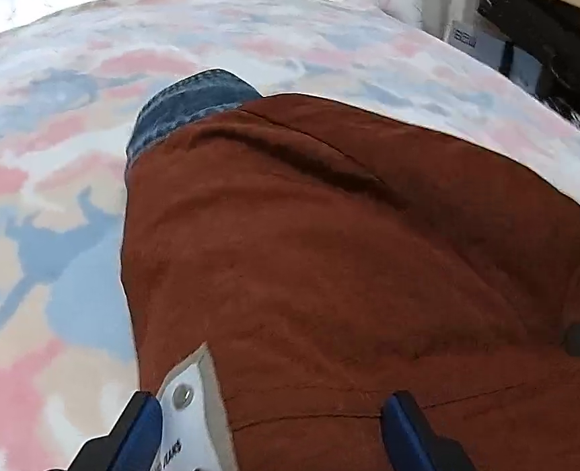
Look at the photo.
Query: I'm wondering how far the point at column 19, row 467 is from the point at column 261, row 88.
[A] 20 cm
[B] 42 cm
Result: B
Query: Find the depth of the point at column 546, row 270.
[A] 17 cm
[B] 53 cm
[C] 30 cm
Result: A
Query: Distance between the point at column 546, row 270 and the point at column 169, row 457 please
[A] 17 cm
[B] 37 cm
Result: A
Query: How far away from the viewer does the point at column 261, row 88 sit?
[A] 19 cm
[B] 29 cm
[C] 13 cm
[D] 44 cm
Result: D
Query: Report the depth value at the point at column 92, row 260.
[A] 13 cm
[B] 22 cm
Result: B
